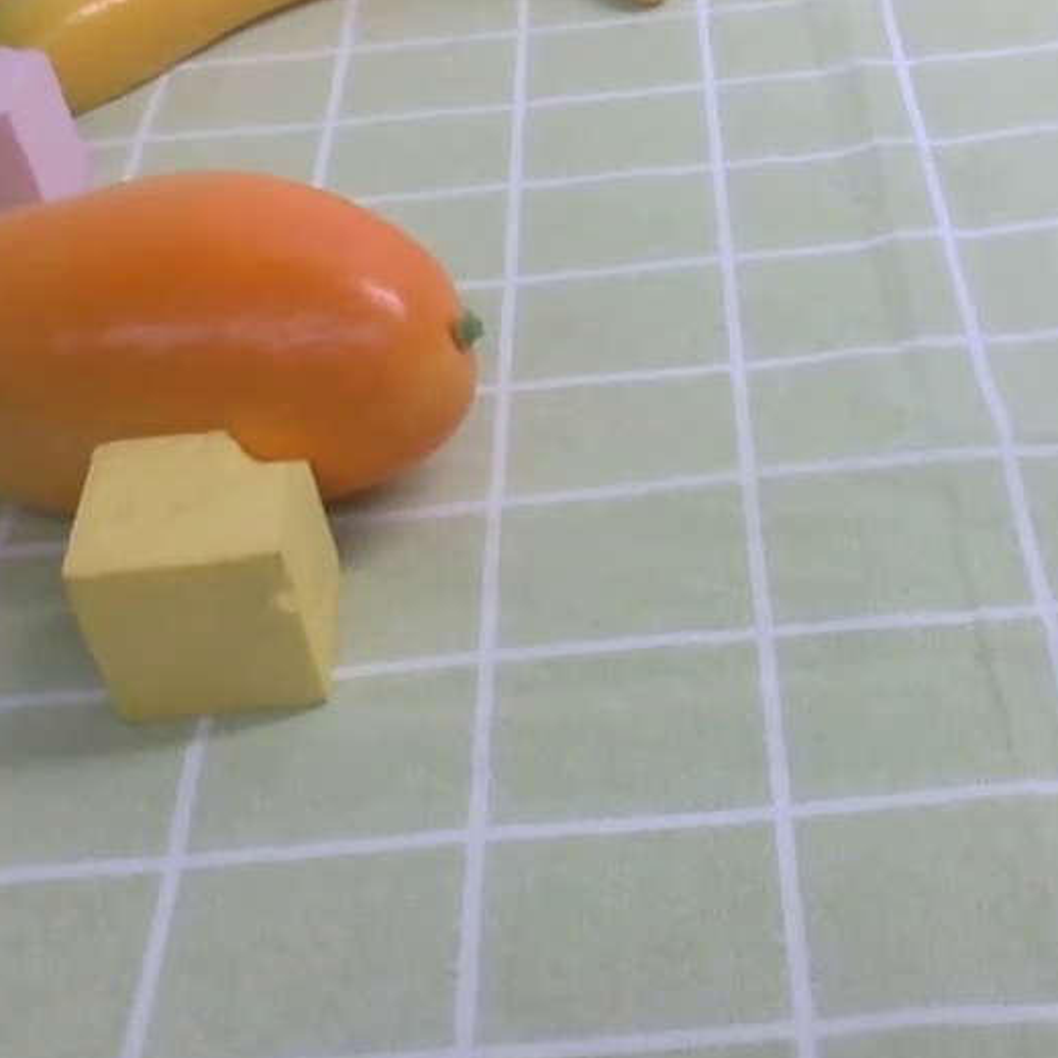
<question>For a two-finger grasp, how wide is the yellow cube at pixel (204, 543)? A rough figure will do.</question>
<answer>0.05 meters</answer>
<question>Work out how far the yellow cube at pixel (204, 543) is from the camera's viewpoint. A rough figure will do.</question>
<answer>0.28 meters</answer>
